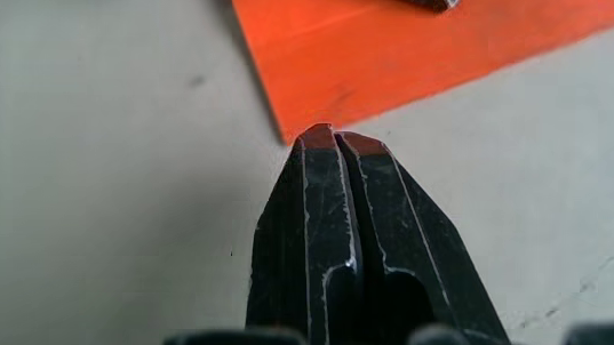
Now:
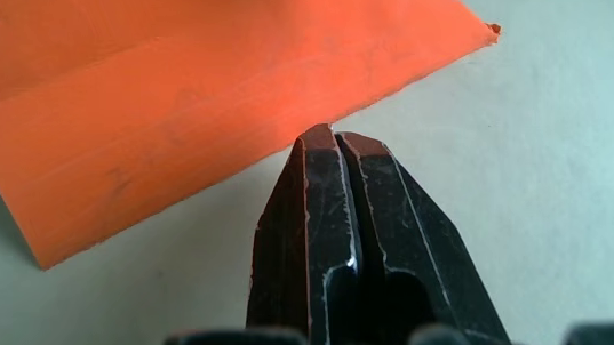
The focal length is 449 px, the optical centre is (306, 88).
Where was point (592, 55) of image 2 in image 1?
out of view
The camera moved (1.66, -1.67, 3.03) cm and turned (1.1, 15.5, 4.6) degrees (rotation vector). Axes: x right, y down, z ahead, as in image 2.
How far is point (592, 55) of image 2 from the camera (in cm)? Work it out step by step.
In image 1: out of view, so can't triangulate
Estimated depth: about 15.4 cm
